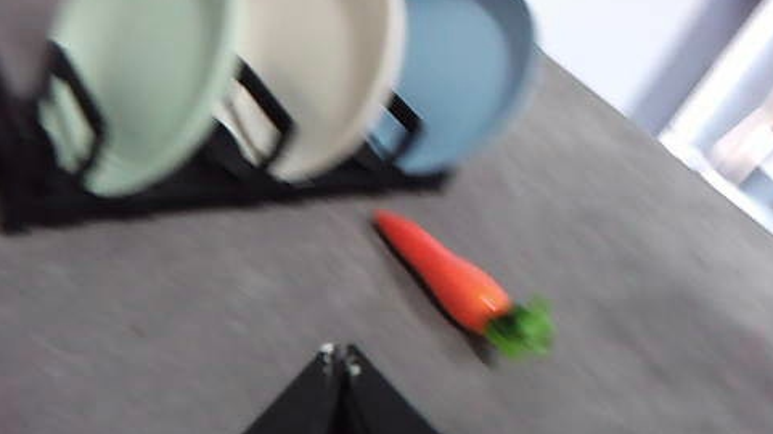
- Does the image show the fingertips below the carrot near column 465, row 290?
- Yes.
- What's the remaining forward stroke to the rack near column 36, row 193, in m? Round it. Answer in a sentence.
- The forward offset of the rack near column 36, row 193 from the gripper's fingertips along the gripper's axis is 0.33 meters.
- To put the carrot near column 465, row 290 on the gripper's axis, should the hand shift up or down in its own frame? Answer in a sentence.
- In the tool frame, pointing straight at the carrot near column 465, row 290 requires the gripper to move down.
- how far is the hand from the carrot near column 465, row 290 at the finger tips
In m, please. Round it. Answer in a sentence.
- The gap from the gripper tips to the carrot near column 465, row 290 is around 0.43 meters.
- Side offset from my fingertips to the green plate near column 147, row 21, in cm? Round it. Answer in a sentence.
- Seen from the wrist camera, the green plate near column 147, row 21 is offset from the fingertips by 14 centimeters to the left.
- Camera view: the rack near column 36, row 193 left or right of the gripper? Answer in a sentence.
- Aligning the TCP with the rack near column 36, row 193 requires a shift to the left.
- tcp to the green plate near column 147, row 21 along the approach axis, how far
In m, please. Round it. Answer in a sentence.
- Moving straight along its axis, the tool tip reaches the level of the green plate near column 147, row 21 after 0.42 meters.
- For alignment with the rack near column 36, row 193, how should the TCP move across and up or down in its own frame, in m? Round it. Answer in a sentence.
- The sideways and vertical offset from the gripper's axis to the rack near column 36, row 193 is 0.19 meters to the left and 0.07 meters down.
